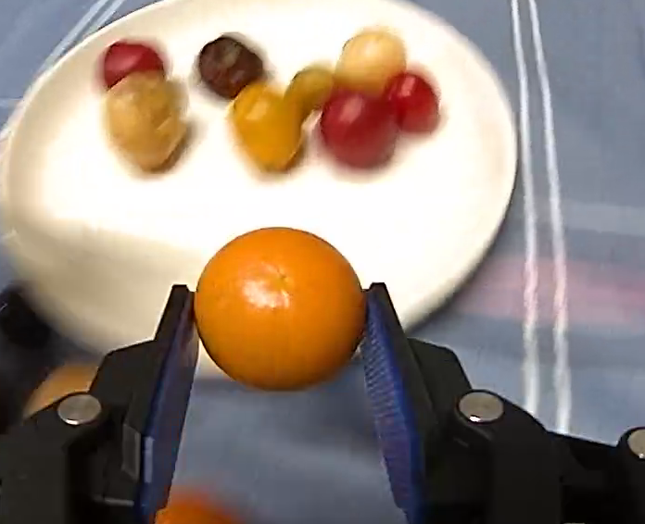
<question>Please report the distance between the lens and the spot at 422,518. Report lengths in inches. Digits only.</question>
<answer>2.8</answer>
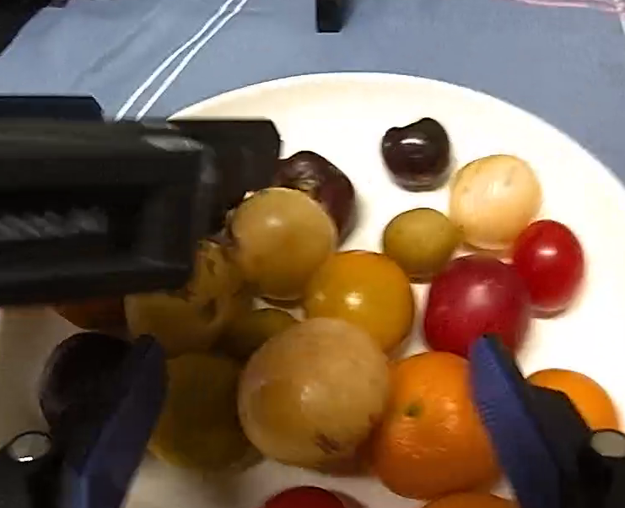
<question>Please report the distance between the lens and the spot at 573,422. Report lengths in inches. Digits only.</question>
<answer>3.2</answer>
